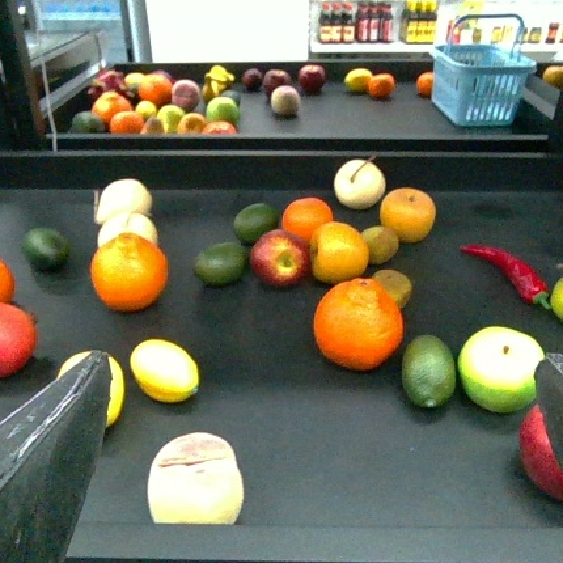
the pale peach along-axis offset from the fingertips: 7.5 inches
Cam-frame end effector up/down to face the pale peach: Down
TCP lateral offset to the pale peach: 2.8 inches to the left
